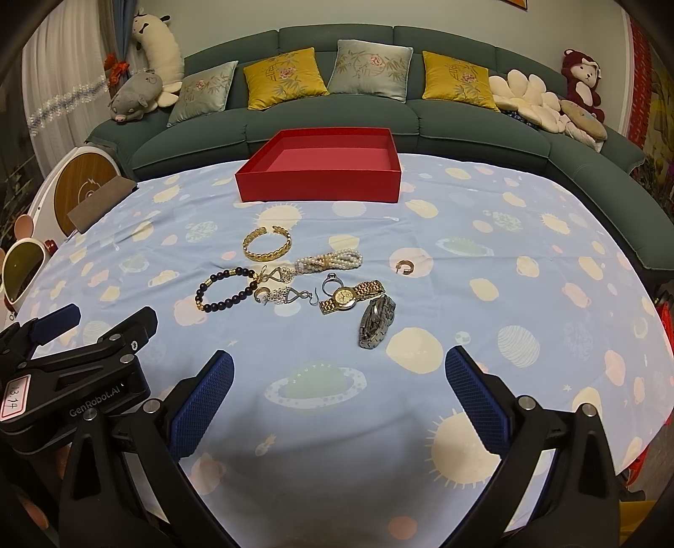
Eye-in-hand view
- Find the distance between the silver watch located at column 375, row 321 and the camera. I need it in centimeters.
- 20.9 centimeters
- Find the distance between the green sofa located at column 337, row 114 and the camera. I need it in centimeters.
- 89.4 centimeters
- Find the distance between the gold watch located at column 351, row 296 and the camera. I need it in centimeters.
- 23.5 centimeters
- So how far is the gold watch located at column 351, row 296 from the silver watch located at column 375, row 321 (centimeters)?
- 3.7 centimeters
- Could you tell me whether the silver watch located at column 375, row 321 would fit into a gap 5 centimeters wide? Answer yes or no.
- yes
